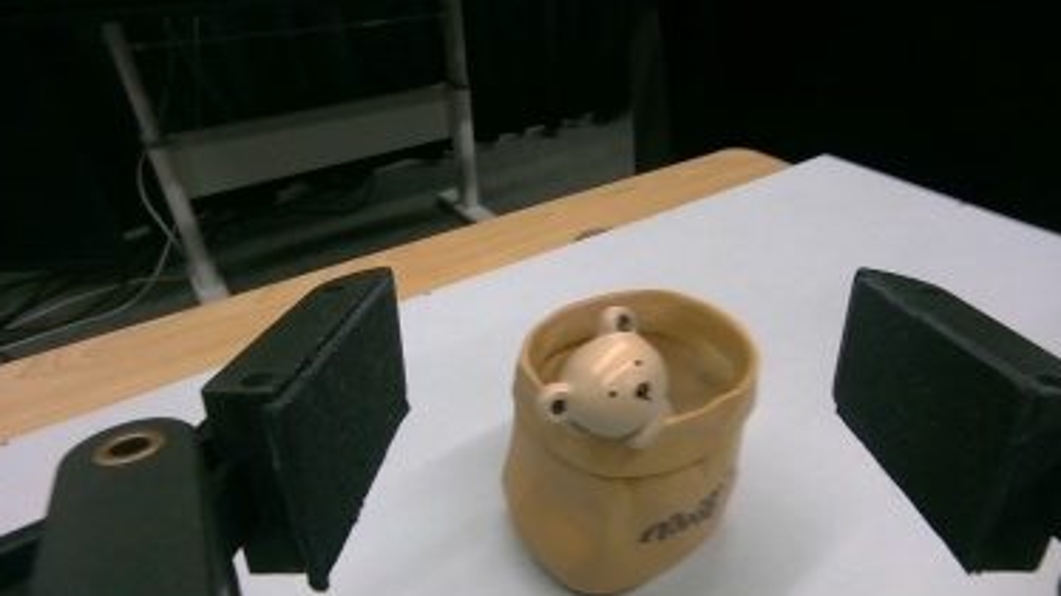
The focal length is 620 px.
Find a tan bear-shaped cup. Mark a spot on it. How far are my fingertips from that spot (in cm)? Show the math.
Where the fingertips would meet: at (605, 308), depth ≈ 10.8 cm
Tan bear-shaped cup: at (634, 384), depth ≈ 15.6 cm
Forward = object depth - fingertip depth = 15.6 - 10.8 = 4.8 cm
Right of the fingertips ≈ 0.9 cm
Down from the fingertips ≈ 1.7 cm
Distance = sqrt(forward^2 + right^2 + down^2) = sqrt(4.8^2 + 0.9^2 + 1.7^2) = 5.2 cm
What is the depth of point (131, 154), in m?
1.453
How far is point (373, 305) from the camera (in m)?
0.095
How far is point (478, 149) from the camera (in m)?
2.341
